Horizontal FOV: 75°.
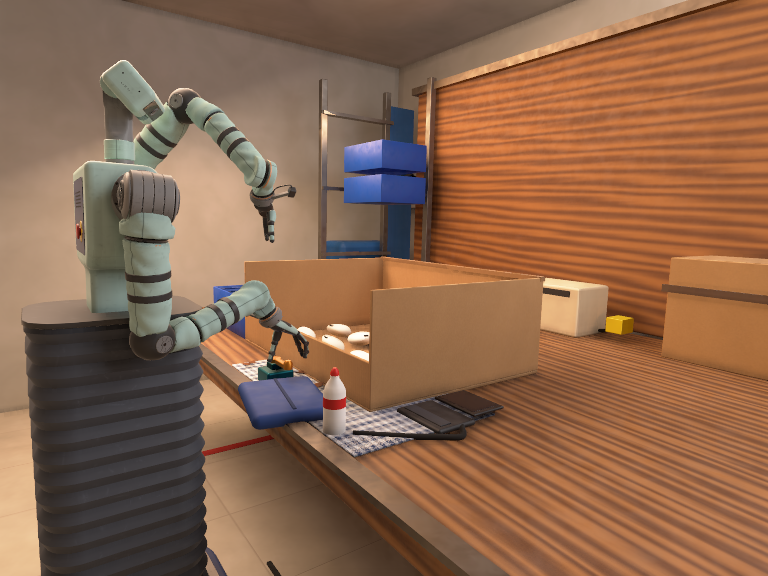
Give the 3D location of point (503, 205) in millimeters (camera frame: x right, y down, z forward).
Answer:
(757, -522, 3141)

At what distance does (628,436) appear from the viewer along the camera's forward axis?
4.123 ft

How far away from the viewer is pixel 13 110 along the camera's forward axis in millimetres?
3026

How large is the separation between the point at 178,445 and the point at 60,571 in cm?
34.3

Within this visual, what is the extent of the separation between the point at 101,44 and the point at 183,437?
3.15 metres

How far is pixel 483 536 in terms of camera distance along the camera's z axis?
0.84 meters

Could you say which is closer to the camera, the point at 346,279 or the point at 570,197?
the point at 346,279

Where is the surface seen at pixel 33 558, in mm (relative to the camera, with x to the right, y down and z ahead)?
(-1305, 1007, 1847)

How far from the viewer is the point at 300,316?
7.389 feet

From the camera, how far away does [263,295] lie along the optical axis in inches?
50.11

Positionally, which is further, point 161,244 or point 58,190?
point 58,190

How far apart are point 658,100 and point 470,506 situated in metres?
2.23

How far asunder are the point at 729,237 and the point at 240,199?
3.19 m

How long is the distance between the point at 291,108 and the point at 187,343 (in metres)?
3.35

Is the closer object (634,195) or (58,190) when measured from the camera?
(634,195)

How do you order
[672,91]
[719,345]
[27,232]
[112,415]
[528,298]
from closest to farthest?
[112,415], [528,298], [719,345], [672,91], [27,232]

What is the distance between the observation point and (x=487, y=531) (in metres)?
0.85

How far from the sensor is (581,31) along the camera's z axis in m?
3.10

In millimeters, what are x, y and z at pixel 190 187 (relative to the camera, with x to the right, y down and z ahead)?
(-1433, -744, 3673)

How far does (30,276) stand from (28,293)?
4.34 inches

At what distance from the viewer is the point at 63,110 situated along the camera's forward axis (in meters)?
3.17

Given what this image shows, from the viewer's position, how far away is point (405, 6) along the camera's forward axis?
3.27m

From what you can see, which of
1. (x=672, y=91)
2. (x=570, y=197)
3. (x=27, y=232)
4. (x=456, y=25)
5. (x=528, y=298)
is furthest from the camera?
(x=456, y=25)
